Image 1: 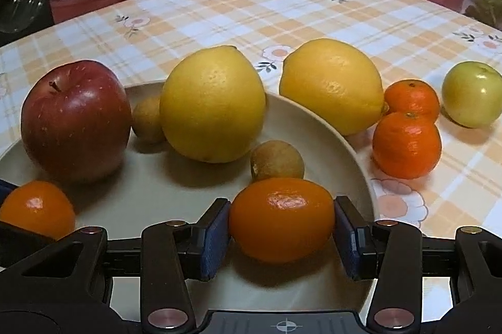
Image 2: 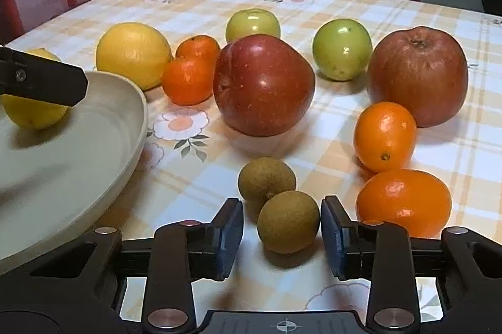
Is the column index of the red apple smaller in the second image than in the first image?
No
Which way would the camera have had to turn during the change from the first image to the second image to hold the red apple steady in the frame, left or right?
Right
